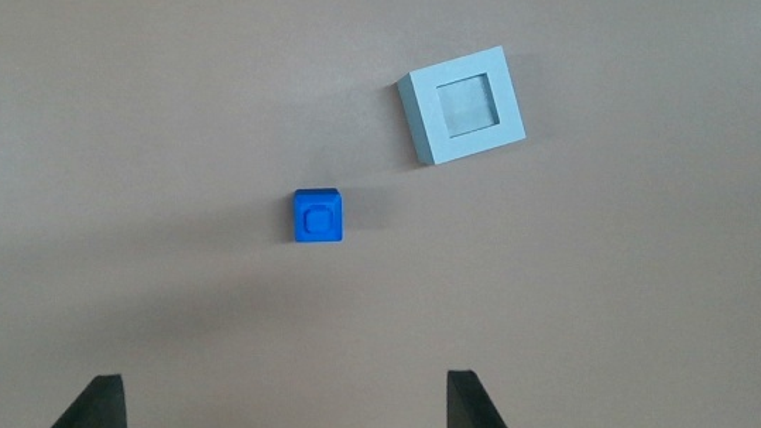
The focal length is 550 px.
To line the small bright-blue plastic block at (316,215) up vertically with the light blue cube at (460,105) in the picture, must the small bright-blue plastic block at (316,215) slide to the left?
No
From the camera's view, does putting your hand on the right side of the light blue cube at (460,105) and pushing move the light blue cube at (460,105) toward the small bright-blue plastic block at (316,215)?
Yes
